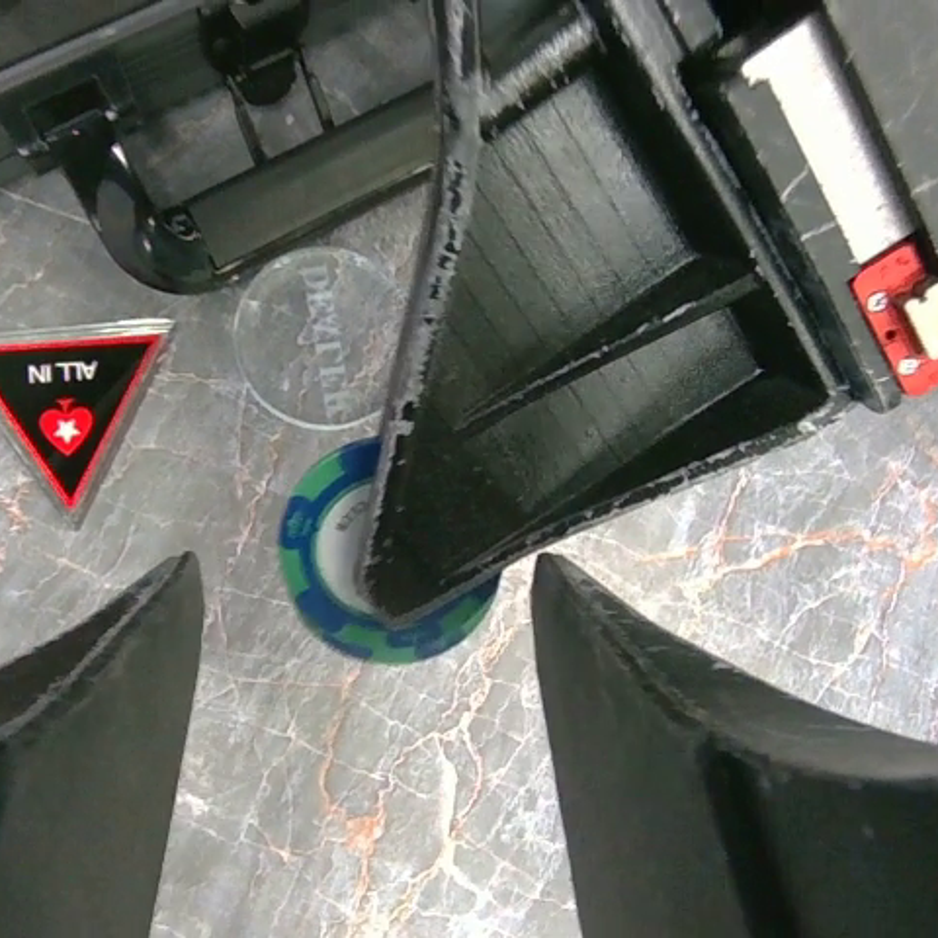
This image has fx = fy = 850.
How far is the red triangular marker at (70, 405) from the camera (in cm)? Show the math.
Actual size: about 5.5 cm
Opposite edges: (63, 332), (81, 515)
Size in pixels = sqrt((81 - 63)^2 + (515 - 332)^2) = 184 px
Distance = focal length * actual size / size in pixels = 850 * 5.5 / 184 = 25.4 cm
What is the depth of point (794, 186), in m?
0.095
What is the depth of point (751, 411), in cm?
12.2
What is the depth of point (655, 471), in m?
0.128
